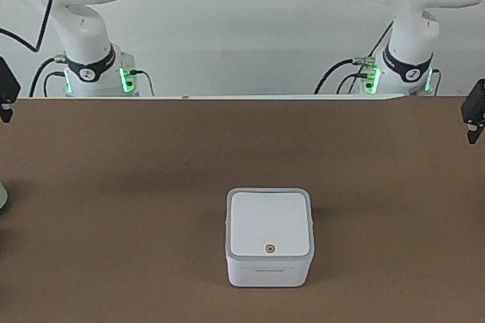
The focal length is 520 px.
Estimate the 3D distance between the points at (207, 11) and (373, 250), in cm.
113.7
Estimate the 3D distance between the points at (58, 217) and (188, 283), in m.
0.30
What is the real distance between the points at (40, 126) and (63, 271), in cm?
38.9
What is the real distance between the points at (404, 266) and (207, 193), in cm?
41.7
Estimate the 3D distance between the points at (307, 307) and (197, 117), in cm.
52.3
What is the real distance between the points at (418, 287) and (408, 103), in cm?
48.4
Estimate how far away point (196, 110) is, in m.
1.22
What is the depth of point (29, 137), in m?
1.15
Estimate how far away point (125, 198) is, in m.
1.06
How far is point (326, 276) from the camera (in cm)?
96.9
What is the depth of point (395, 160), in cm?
114.0
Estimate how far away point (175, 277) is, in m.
0.96
